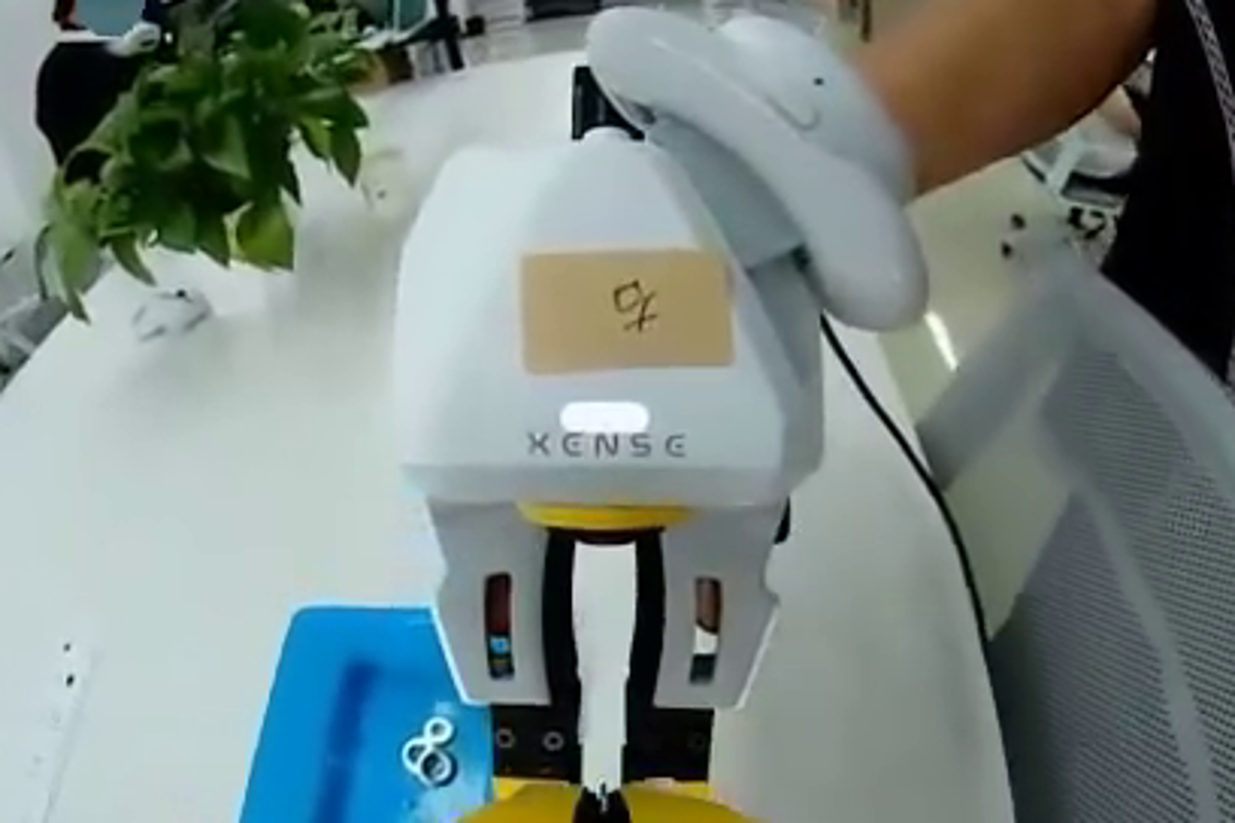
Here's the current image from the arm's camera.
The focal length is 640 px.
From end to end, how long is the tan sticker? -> Roughly 25 mm.
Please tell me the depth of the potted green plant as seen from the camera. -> Looks like 410 mm.
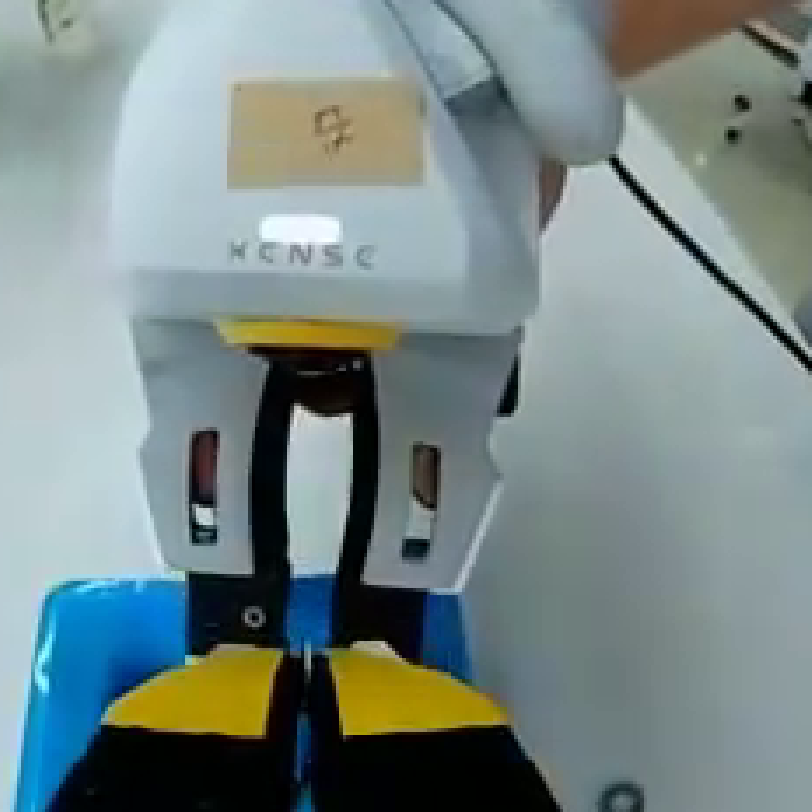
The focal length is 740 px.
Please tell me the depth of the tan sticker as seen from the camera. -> Looks like 94 mm.
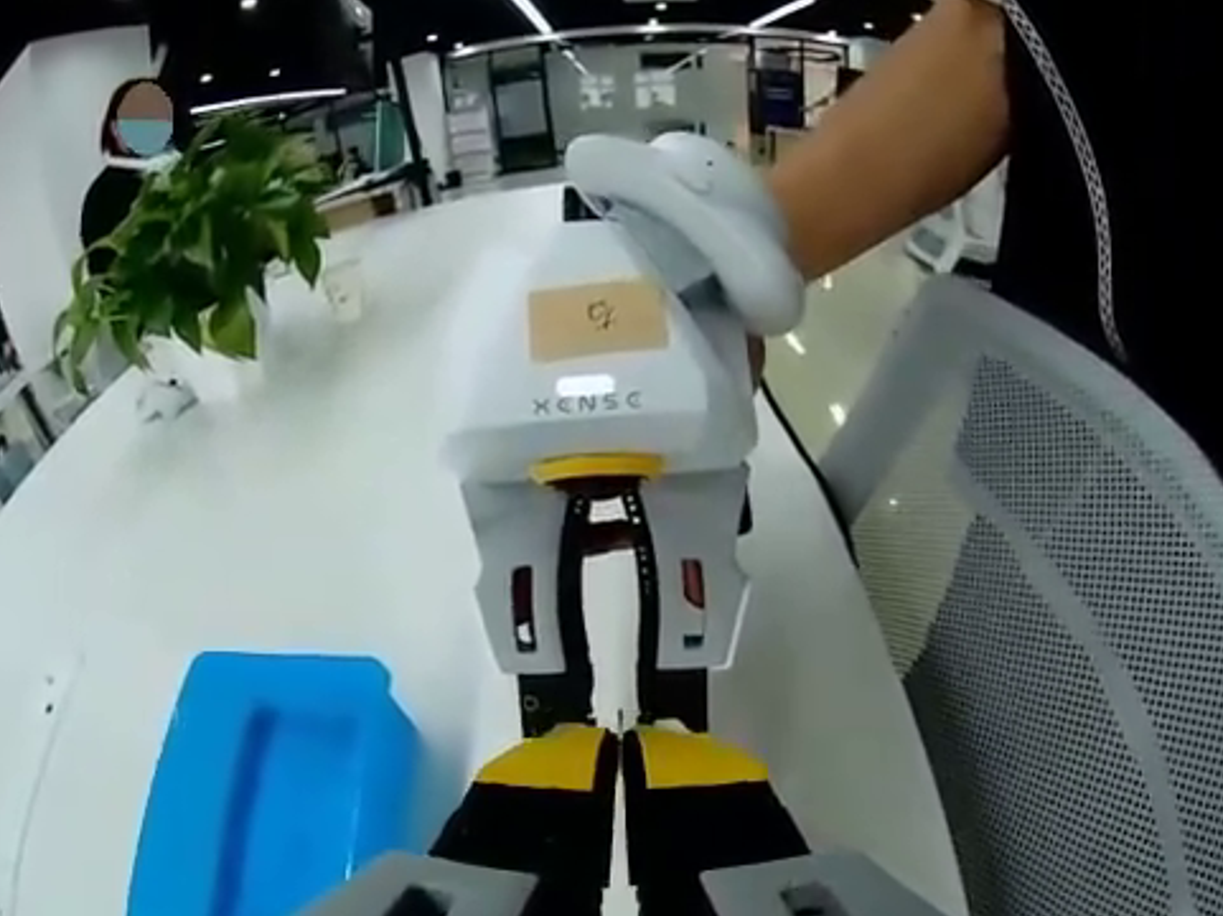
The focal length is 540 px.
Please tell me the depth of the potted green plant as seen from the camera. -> Looks like 389 mm.
